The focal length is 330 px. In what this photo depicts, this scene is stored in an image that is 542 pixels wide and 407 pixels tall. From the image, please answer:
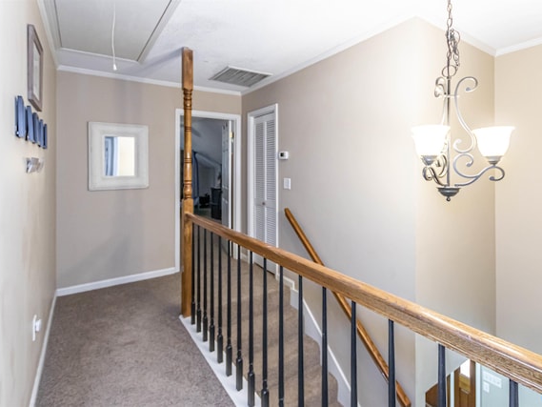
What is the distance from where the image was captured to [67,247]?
11.3 ft

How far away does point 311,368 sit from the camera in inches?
115

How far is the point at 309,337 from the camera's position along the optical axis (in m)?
3.29

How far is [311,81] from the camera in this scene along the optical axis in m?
3.22

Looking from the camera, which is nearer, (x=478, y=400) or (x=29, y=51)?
(x=29, y=51)

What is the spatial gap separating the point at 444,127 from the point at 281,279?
128 centimetres

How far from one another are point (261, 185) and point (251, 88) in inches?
48.5

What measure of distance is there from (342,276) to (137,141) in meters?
3.29

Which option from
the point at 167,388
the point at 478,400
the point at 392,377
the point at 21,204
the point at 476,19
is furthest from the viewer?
the point at 478,400

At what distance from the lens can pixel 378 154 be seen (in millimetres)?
2575

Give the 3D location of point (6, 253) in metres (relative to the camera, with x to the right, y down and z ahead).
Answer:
(-0.99, 0.18, 1.25)

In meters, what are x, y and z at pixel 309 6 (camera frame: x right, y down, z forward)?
(0.25, -1.31, 2.20)

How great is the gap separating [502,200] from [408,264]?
1.36 meters

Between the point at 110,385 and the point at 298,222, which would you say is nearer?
the point at 110,385

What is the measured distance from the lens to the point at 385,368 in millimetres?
2514

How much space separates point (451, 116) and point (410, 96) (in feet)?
1.58

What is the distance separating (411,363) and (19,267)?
2.51m

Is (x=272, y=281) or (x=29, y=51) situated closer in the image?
(x=29, y=51)

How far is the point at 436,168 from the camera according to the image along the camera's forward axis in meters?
2.44

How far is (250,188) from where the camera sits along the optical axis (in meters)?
4.29

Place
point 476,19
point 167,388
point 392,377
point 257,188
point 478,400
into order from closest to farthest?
point 392,377
point 167,388
point 476,19
point 478,400
point 257,188

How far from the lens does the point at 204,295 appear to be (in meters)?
2.43

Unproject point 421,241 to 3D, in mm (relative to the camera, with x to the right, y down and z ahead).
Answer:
(1083, 274, 2369)
